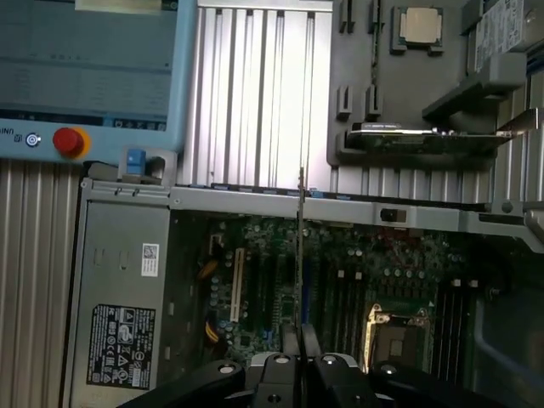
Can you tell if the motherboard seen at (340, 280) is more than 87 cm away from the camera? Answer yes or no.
No
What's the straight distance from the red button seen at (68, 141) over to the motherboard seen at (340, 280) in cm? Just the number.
35.2
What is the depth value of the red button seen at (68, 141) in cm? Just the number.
37.2
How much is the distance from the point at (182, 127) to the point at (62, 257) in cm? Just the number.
22.9
